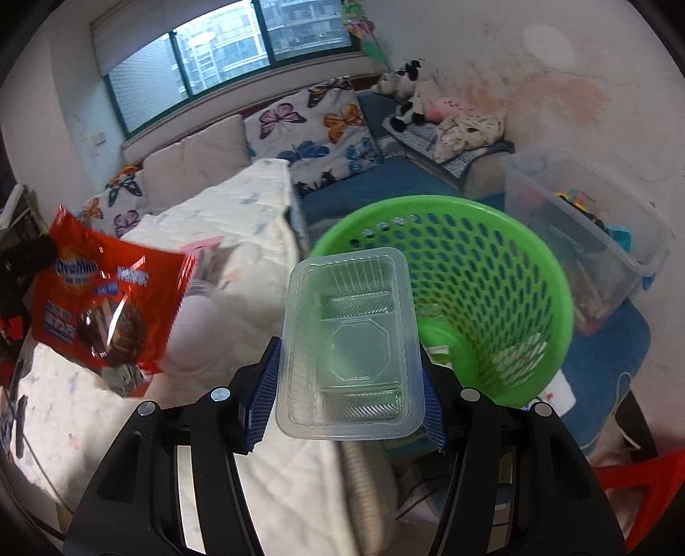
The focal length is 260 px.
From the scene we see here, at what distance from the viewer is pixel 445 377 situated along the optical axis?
0.280ft

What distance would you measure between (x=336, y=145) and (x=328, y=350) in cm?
114.4

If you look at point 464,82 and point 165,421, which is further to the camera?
point 464,82

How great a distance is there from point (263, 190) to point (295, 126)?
2.461 feet

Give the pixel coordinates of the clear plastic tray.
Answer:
(349,338)

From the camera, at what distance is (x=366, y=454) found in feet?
0.491

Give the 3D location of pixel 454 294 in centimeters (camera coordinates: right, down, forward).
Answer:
(17.4, 2.8, 38.9)

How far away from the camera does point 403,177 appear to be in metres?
1.050

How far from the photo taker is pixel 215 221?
1.371 feet

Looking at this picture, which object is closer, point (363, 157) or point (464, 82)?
point (464, 82)

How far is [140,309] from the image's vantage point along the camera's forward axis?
0.110 meters

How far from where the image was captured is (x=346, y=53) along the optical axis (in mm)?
1454

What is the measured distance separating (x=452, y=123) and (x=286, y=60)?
148.0 cm

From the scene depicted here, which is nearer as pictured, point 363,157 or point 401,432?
point 401,432

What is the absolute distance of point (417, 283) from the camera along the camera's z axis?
400 mm

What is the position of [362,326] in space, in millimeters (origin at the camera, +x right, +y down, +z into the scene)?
(9, 25, 128)

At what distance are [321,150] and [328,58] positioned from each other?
109.9 centimetres

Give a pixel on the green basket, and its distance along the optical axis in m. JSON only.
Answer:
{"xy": [492, 274], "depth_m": 0.317}

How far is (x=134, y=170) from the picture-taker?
1.122m
